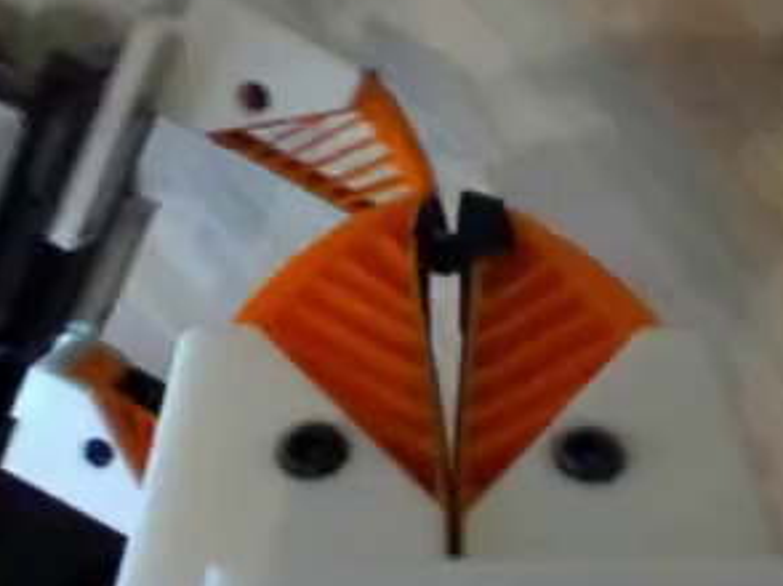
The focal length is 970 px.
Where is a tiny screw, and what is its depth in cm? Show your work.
Location: (315, 448)
Edges: (278, 450), (350, 450)
Size in pixels = 350 − 278 = 72 px
Actual size ≈ 1.0 cm
Depth = focal length × actual size ÷ size in pixels = 970 × 1.0 ÷ 72 = 13.5 cm
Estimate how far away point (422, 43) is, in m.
0.453
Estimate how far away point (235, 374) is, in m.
0.157
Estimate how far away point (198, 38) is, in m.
0.275
